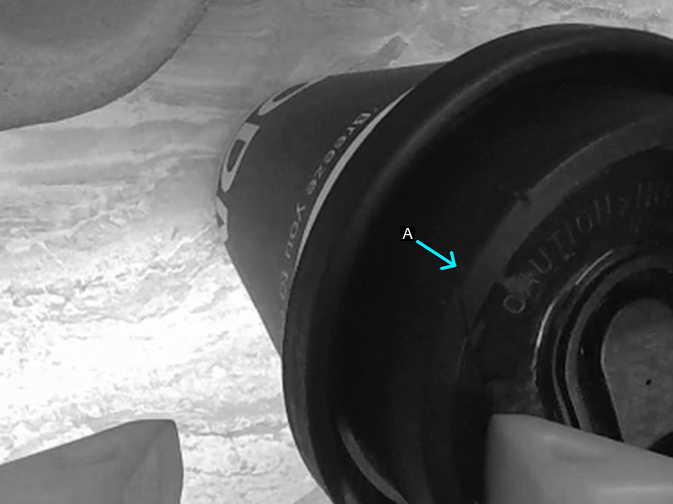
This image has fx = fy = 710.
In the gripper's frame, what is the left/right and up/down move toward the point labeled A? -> 15 mm to the right and 28 mm up
